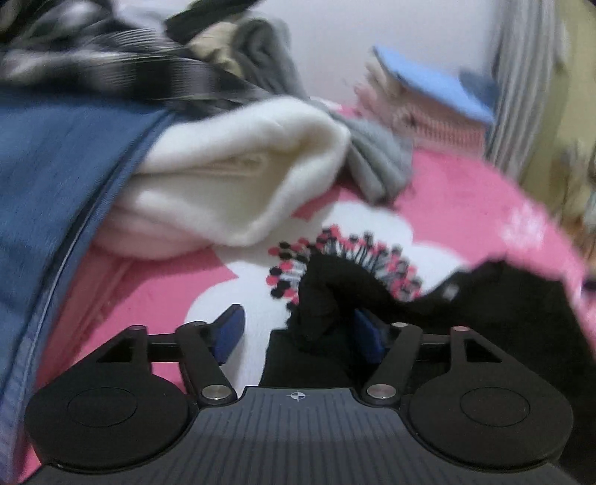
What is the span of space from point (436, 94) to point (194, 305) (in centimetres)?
50.6

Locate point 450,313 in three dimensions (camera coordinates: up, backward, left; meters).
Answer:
(-0.048, -0.174, -0.108)

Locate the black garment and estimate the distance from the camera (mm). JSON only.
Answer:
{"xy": [324, 298], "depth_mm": 165}

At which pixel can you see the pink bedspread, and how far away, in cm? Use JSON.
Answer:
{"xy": [465, 202], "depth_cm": 33.1}

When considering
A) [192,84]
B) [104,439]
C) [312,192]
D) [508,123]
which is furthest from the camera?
[508,123]

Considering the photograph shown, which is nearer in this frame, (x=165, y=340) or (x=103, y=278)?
(x=165, y=340)

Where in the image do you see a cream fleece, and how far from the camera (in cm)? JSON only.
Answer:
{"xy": [238, 178], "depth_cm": 19.6}

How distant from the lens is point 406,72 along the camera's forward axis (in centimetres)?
41.5

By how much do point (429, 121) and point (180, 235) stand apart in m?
0.477

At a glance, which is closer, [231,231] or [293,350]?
[293,350]

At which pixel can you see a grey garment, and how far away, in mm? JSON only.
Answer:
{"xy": [376, 163], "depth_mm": 295}

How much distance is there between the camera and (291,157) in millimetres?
203

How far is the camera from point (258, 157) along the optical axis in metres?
0.193

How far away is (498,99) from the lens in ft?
3.481

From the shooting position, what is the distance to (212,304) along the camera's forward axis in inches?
7.40

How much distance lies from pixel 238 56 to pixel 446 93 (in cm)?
40.1

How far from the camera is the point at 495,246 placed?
0.868ft

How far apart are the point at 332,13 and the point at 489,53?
912 mm

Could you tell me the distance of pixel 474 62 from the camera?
1.100 metres

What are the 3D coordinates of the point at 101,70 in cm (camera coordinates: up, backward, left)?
(11.4, -12.0, 12.8)

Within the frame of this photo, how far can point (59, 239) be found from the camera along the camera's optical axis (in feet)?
0.387
